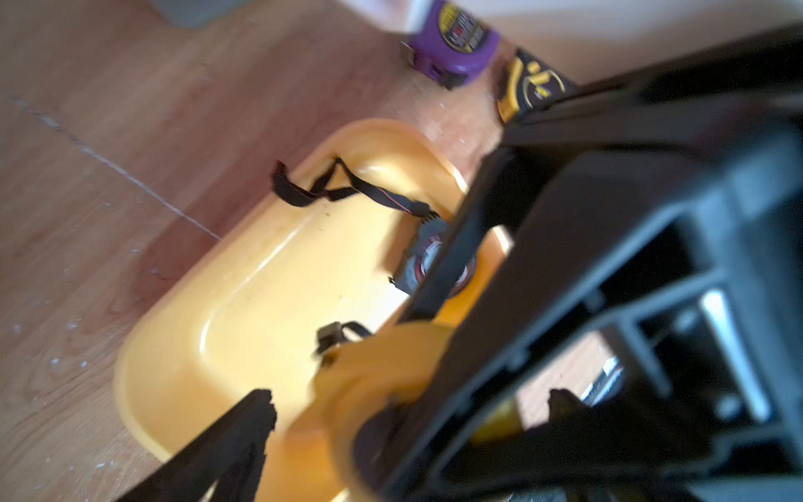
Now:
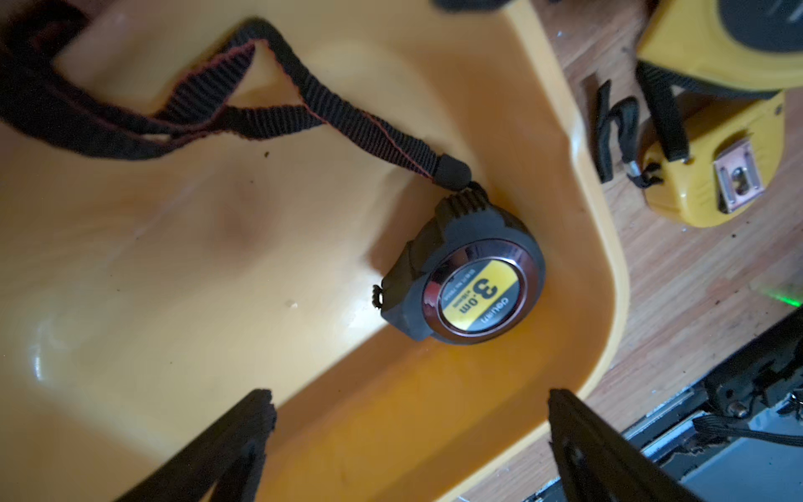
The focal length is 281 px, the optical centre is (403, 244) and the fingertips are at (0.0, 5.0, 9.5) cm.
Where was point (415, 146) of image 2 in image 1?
[400, 198]
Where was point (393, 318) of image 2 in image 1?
[401, 285]
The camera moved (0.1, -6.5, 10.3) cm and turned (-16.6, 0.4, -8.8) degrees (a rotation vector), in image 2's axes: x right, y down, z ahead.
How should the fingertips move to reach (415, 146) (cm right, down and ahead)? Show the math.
Same point in image 1: (400, 198)
Lens distortion: small
Without the rotation = (400, 198) rotated by (16.6, -0.4, 8.8) degrees = (412, 108)
Shift in y = 108 - 146 = -38 px
Pixels from centre = 108 - 244 = -136 px
Depth = (focal length × move down - pixels from centre × move ahead) / shift = (281 × (-6.5) - (-136) × 10.3) / (-38) = (-1826.5 - (-1400.8)) / (-38) = -425.7 / (-38) = 11.2 cm
Right of the camera ≈ 0.5 cm
Down from the camera ≈ -3.7 cm
From the fingertips = (right, down, depth) - fingertips = (0.5, -3.7, 11.2) - (0.0, 5.0, 9.5) = (0.5, -8.7, 1.7) cm
Would closing now pinch that exact spot? no
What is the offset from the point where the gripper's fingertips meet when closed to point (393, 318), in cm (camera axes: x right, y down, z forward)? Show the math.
Same point in image 1: (401, 285)
Lens distortion: small
Without the rotation = (401, 285) rotated by (16.6, -0.4, 8.8) degrees = (399, 202)
Shift in y = 202 - 318 = -116 px
Pixels from centre = 202 - 244 = -42 px
Depth = (focal length × move down - pixels from centre × move ahead) / shift = (281 × (-6.5) - (-42) × 10.3) / (-116) = (-1826.5 - (-432.6)) / (-116) = -1393.9 / (-116) = 12.0 cm
Right of the camera ≈ -0.4 cm
Down from the camera ≈ 3.0 cm
From the fingertips = (right, down, depth) - fingertips = (-0.4, 3.0, 12.0) - (0.0, 5.0, 9.5) = (-0.4, -2.0, 2.5) cm
Would closing now pinch that exact spot? no
